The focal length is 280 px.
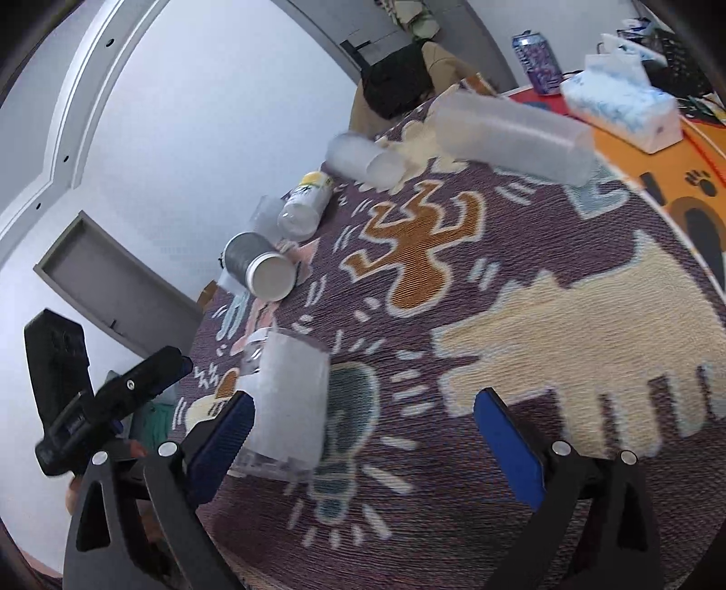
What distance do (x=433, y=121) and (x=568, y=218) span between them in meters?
0.339

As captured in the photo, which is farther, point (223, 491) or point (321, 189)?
point (321, 189)

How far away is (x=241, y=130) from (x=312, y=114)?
496mm

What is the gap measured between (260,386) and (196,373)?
1.065 feet

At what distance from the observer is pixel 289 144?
5.023ft

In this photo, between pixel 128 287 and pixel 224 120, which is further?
pixel 128 287

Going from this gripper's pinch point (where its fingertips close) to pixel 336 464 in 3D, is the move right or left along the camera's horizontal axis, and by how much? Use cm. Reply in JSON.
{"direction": "left", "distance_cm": 1.9}

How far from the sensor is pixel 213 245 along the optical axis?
2153 millimetres

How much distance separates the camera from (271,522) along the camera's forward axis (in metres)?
0.170

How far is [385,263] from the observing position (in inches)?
10.23

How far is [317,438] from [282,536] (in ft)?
0.311

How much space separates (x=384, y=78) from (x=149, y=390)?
1048 millimetres

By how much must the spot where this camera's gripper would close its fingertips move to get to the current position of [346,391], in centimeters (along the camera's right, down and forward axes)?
(-1.4, 2.5, 7.7)

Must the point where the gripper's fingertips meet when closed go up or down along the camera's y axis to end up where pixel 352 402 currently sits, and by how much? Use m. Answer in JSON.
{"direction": "down", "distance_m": 0.030}

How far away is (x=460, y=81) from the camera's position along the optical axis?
358 millimetres

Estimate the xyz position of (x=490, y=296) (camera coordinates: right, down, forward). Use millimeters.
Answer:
(85, -10, 173)

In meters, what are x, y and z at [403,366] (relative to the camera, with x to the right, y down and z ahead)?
(0.028, 0.038, 0.188)

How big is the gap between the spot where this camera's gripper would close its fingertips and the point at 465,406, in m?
0.062

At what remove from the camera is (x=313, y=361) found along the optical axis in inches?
7.66

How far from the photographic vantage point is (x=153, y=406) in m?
1.525

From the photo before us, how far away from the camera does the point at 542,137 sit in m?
0.158

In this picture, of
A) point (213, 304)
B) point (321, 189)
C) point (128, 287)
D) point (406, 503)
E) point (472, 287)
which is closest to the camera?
point (406, 503)

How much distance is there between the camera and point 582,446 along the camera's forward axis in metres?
0.091

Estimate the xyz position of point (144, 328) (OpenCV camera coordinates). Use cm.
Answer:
(-205.7, 16.6, 204.0)

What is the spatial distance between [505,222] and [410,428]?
17.3cm

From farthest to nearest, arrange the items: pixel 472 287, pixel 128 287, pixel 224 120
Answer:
1. pixel 128 287
2. pixel 224 120
3. pixel 472 287

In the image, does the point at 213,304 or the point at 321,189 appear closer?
the point at 321,189
